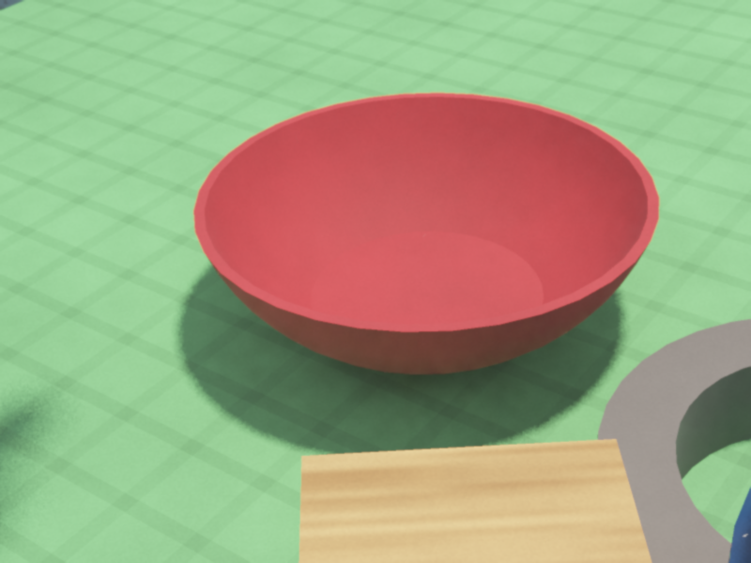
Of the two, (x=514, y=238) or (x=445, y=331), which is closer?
(x=445, y=331)

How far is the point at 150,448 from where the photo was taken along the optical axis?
0.312 m

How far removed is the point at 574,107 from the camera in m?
0.458

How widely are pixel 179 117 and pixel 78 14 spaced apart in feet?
0.404

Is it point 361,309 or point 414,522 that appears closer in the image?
point 414,522

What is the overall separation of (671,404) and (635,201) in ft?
0.253

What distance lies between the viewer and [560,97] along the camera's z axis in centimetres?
46.6

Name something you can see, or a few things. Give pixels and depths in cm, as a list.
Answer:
- bowl [426, 228]: 38.4 cm

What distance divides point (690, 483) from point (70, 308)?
18.4 centimetres

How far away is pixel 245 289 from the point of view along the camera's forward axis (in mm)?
303

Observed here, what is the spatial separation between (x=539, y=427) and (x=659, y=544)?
70 mm

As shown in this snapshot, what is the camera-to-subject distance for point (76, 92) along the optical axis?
488mm

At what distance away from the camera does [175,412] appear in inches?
12.72

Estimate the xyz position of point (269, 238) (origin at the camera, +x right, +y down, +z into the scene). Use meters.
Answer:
(-0.031, -0.013, 0.362)

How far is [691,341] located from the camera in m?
0.300

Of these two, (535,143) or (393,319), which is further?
(535,143)

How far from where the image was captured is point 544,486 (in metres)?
0.222

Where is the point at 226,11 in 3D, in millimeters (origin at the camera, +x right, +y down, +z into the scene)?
(-66, -121, 551)
